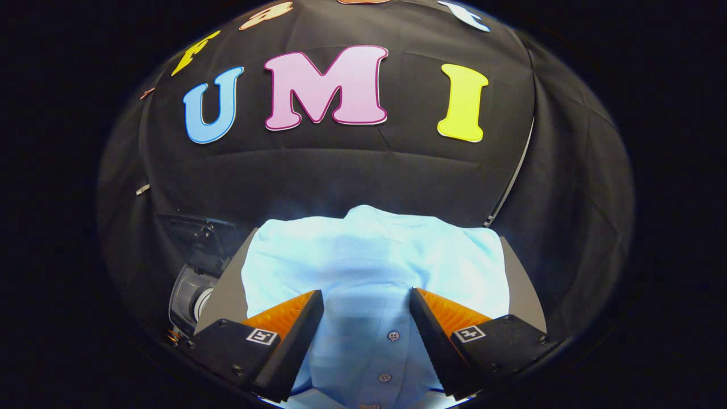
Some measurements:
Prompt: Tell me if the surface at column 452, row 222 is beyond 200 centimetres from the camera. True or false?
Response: False.

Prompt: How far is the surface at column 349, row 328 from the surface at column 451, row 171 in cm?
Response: About 55.6 centimetres.

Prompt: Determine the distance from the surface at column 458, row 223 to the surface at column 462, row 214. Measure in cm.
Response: About 5.4 centimetres.

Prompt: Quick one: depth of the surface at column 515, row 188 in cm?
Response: About 56.6 centimetres.

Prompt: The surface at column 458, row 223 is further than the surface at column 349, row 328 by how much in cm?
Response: About 56.2 centimetres.

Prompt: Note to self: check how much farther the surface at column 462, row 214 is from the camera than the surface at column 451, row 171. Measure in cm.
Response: About 12.4 centimetres.

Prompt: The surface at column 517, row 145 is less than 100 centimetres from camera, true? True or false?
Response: True.

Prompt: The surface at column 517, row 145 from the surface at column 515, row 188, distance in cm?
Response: About 20.3 centimetres.

